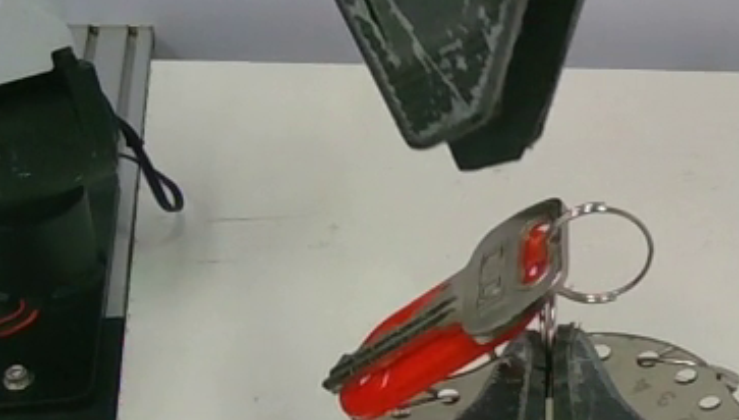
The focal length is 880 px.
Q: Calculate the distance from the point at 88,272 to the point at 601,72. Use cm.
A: around 49.2 centimetres
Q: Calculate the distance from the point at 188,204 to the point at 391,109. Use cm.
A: around 52.2 centimetres
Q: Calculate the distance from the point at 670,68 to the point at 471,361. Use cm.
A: around 83.5 centimetres
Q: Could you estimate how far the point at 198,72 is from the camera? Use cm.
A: around 76.0 centimetres
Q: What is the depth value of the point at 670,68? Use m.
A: around 0.898 metres
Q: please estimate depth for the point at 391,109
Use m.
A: around 0.118 metres
